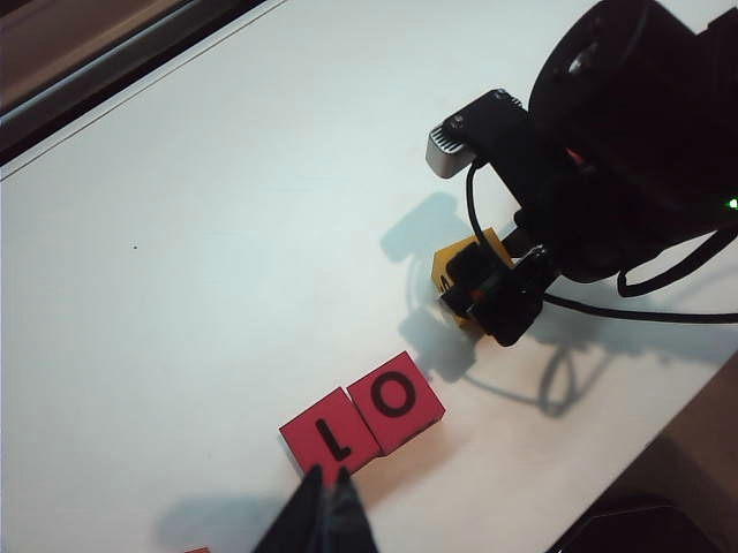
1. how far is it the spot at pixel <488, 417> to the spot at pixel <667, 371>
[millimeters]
145 millimeters
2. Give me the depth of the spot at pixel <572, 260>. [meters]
0.293 meters
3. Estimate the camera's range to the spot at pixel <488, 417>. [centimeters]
40.8 centimeters
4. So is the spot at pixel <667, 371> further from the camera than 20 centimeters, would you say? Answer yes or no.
yes
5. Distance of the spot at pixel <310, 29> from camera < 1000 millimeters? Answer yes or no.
yes
